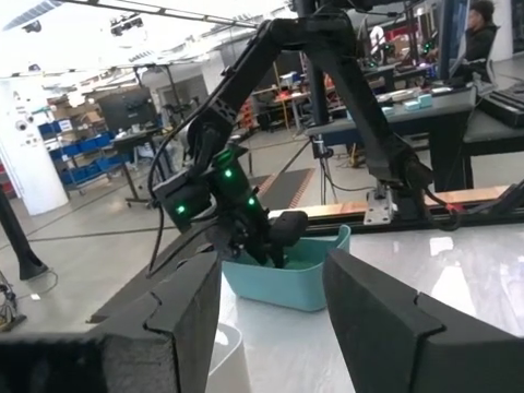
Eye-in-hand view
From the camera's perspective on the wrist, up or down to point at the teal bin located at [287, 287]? down
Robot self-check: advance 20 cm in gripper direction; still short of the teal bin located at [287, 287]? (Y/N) Y
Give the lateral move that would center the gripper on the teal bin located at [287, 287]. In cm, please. right 5.5 cm
